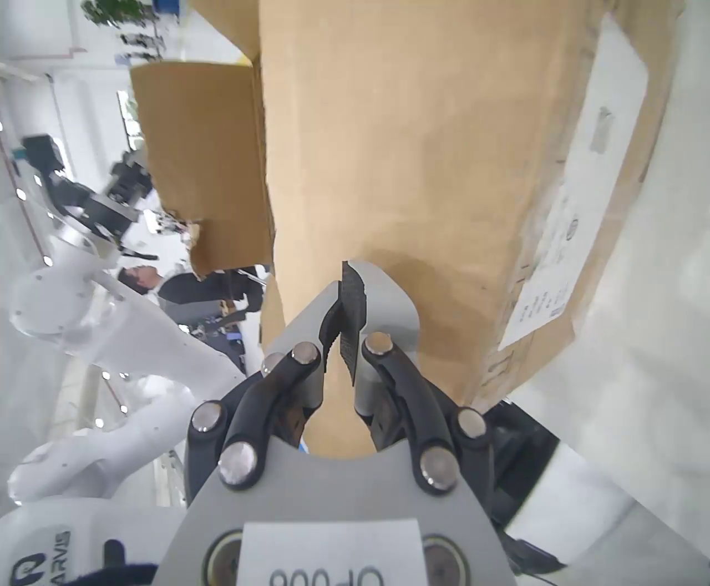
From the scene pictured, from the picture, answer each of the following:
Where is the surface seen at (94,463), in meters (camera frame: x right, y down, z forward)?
(-0.400, 0.287, 0.389)

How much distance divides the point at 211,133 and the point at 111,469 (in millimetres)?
535

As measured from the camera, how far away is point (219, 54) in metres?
2.920

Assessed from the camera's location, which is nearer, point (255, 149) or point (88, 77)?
point (255, 149)

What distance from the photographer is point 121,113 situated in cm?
500.5

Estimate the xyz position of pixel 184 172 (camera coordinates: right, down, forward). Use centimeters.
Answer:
(-17.3, -11.8, 28.0)

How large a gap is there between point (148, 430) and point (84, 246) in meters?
0.329

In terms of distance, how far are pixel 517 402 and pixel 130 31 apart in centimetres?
774.5

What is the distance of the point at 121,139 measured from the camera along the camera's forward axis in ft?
16.761

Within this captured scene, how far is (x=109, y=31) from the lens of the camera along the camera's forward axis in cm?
440.5

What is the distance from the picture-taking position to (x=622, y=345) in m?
0.185

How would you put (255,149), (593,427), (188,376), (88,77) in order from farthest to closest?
1. (88,77)
2. (188,376)
3. (255,149)
4. (593,427)

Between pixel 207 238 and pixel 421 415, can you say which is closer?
pixel 421 415

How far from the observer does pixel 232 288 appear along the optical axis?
1.886 meters

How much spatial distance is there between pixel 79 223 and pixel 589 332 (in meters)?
0.548

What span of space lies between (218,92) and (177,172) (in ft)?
0.305

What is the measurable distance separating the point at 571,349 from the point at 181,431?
587mm

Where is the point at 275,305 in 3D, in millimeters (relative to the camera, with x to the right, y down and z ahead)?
(-90, 29, 341)

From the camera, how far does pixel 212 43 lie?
9.921 ft

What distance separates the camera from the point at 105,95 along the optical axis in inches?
189.95

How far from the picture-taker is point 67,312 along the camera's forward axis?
30.6 cm

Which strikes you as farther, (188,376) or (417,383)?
(188,376)

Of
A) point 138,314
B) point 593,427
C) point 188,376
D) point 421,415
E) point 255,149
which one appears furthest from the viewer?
point 188,376
